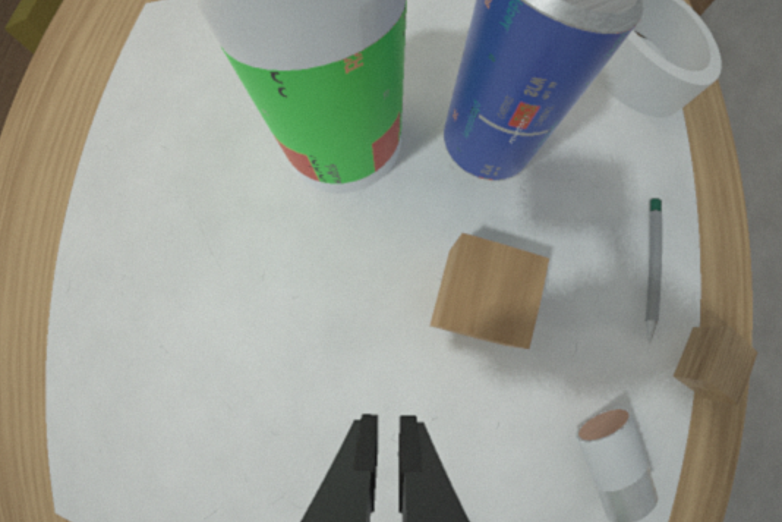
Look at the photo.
Input: Along the approach direction, how far must the gripper still advance to reach the battery? Don't use digits.
Output: forty-two millimetres
Input: The roll of tape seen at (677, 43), left or right of the fingertips, and how much? Don't use digits.
Output: two hundred seventeen millimetres to the right
Input: Compare the cube seen at (491, 292) and the pen: which is nearer the fingertips?
Output: the cube
Input: Should the end effector go left or right so it's aligned with the bottle?
Output: left
Input: How far past the fingertips, in the pointing direction, is the can? Don't use digits.
Output: ten millimetres
Input: How big is the sideways gap from the hand to the cube seen at (716, 364), and which way? Don't use digits.
Output: one hundred eighty-two millimetres to the right
Input: Say how far the tool tip is from the point at (731, 446). Don't use digits.
Output: two hundred seventy-one millimetres
Input: Compute the x-y correction (end-effector frame, no approach) needed to point the gripper at the battery. Don't use digits.
Output: one hundred sixteen millimetres to the right and fifty-eight millimetres down
